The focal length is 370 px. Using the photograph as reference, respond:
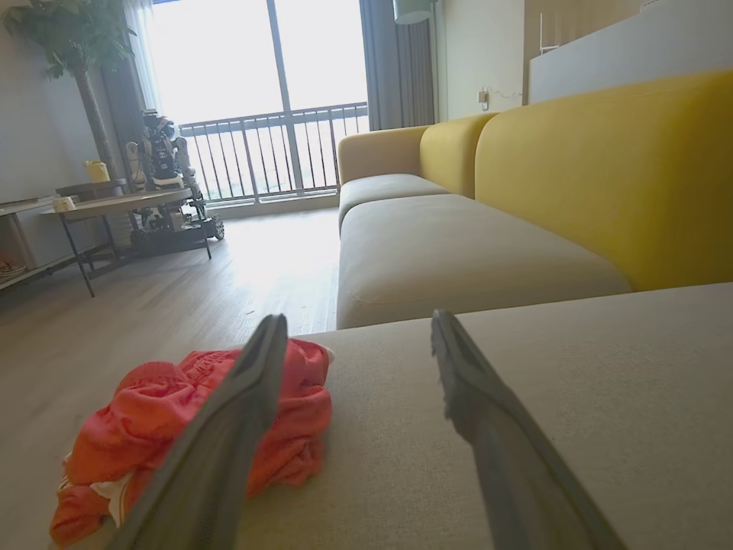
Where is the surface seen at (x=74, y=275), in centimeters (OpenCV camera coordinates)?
(-198.0, 0.1, 243.6)

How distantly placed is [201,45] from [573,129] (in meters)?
3.92

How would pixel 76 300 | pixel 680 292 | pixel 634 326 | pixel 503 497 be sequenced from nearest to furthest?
pixel 503 497 < pixel 634 326 < pixel 680 292 < pixel 76 300

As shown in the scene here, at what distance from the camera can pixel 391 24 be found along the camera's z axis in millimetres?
3465

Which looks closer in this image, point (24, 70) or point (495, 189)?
point (495, 189)

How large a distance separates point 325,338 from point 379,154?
8.622ft

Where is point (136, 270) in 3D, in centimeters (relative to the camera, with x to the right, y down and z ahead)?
(-150.8, -3.3, 239.0)

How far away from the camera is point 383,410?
34.2 cm

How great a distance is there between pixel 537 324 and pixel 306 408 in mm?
324

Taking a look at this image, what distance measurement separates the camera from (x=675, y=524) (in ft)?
0.72

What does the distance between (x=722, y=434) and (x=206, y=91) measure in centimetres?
445.6

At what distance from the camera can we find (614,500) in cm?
23.7

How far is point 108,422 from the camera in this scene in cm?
24.0

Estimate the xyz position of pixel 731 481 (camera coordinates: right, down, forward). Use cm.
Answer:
(24.7, 14.0, 23.8)

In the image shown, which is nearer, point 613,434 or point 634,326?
point 613,434

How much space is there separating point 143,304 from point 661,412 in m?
2.00

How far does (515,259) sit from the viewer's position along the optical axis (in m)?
0.78

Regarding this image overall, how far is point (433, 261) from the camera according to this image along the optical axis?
81.0 cm

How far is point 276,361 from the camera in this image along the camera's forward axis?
3.48 inches

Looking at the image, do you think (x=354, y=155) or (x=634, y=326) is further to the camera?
(x=354, y=155)

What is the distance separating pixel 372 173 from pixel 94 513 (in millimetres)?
2884

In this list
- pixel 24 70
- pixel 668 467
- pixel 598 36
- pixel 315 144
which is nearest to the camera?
pixel 668 467

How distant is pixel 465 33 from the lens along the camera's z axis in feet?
8.33
